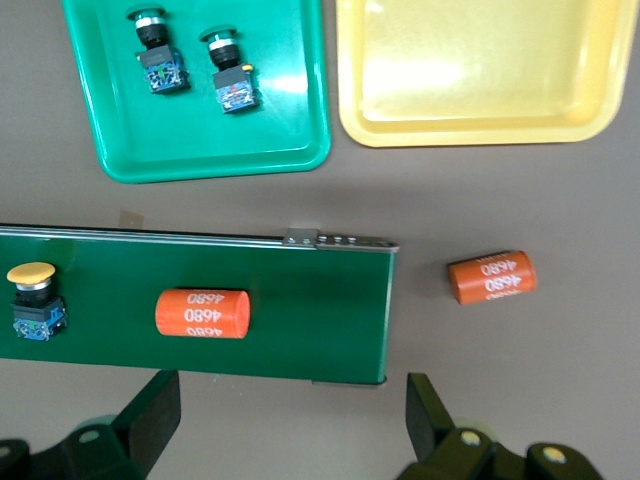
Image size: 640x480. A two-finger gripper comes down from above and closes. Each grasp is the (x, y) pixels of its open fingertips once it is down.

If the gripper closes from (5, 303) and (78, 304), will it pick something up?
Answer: Yes

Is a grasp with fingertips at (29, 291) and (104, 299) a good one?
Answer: No

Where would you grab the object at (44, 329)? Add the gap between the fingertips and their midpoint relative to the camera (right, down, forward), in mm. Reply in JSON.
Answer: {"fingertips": [[14, 297], [68, 302]], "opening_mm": 60, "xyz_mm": [-297, 62, 406]}

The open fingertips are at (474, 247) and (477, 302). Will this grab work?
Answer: Yes

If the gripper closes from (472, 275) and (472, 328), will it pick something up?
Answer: No

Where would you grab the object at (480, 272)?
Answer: [[496, 234], [497, 305]]

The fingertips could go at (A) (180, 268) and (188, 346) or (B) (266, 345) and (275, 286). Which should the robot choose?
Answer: A

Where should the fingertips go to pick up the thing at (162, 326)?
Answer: [[188, 271], [195, 344]]

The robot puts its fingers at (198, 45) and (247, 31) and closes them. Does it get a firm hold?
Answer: Yes

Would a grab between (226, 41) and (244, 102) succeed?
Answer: No

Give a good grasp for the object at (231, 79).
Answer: [[208, 81], [263, 63]]

